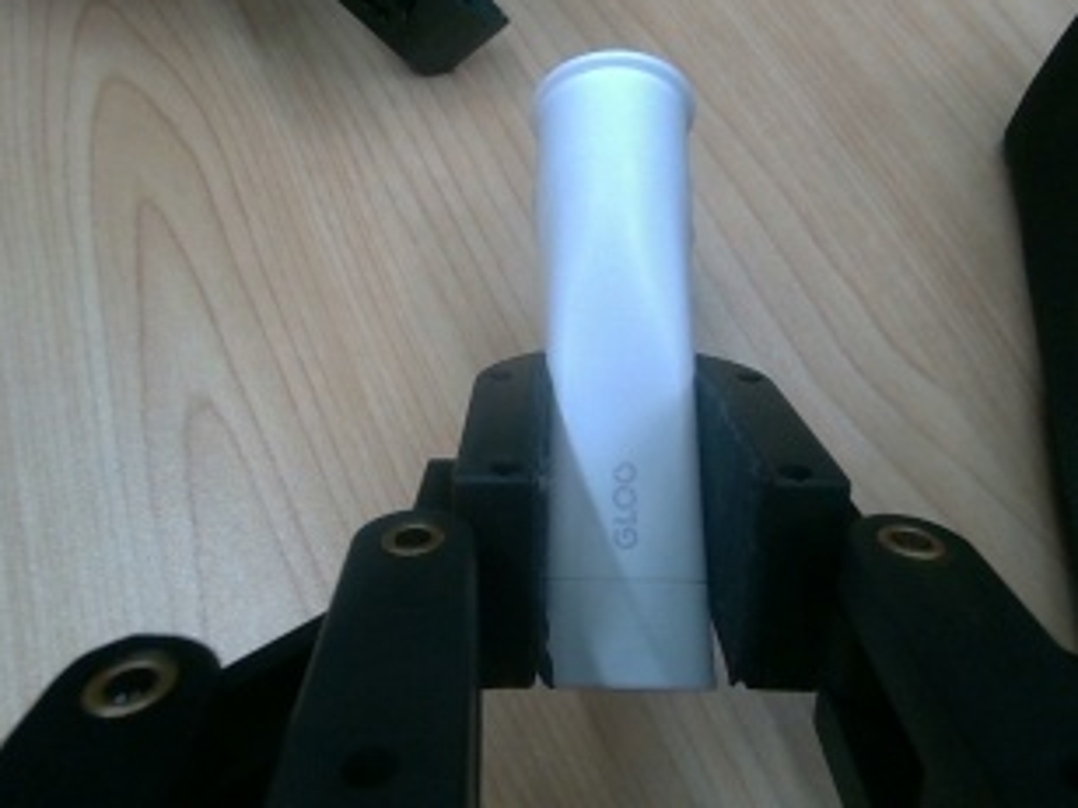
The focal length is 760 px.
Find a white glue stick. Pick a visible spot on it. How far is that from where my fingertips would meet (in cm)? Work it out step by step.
Where the fingertips would meet: at (601, 431), depth ~ 11.2 cm
White glue stick: at (610, 106), depth ~ 10.0 cm
Forward = object depth - fingertip depth = 10.0 - 11.2 = -1.2 cm
Right of the fingertips ~ 0.0 cm
Down from the fingertips ~ -4.4 cm
Distance = sqrt(forward**2 + right**2 + down**2) = sqrt((-1.2)**2 + 0.0**2 + (-4.4)**2) = 4.6 cm
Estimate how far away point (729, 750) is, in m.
0.116
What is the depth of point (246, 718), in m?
0.063
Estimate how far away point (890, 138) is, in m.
0.176
